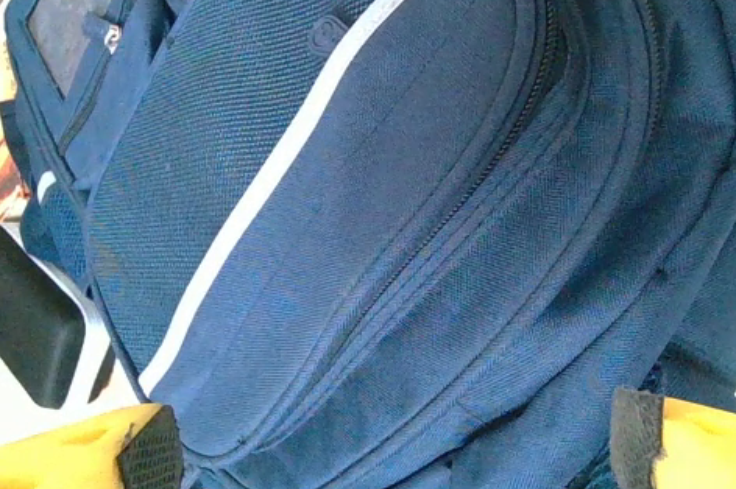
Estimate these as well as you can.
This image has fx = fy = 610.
- gripper axis vs the navy backpack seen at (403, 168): inside 20 mm?
A: Yes
B: No
- A
- Work out how far left or right the black pencil case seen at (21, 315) is from the claw.
A: right by 244 mm
B: left by 244 mm
- B
- How far ahead, along the approach direction, is the black pencil case from the gripper fingers?
A: 569 mm
B: 261 mm
C: 1241 mm
- B
- What's the remaining forward stroke to the navy backpack?
A: 86 mm
B: 158 mm
C: 292 mm
- A
